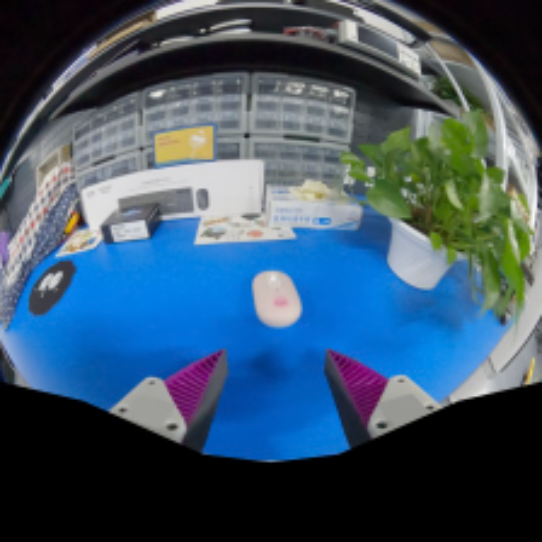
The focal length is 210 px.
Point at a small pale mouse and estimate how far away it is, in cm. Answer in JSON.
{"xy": [277, 303], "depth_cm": 25.3}
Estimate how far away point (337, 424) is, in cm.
16.3
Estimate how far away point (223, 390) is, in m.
0.19
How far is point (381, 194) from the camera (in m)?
0.28
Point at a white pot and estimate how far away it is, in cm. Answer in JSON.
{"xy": [410, 257], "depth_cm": 31.4}
